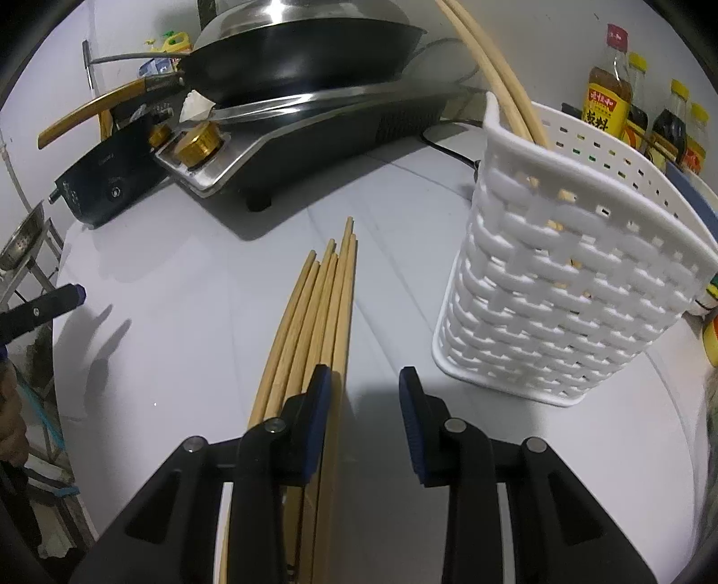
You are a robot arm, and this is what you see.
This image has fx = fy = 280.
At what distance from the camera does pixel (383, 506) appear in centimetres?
9.7 cm
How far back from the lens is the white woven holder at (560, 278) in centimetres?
6.5 cm
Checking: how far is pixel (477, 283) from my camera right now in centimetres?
8.5 cm
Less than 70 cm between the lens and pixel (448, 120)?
yes
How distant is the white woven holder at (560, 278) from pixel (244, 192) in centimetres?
22.8 cm
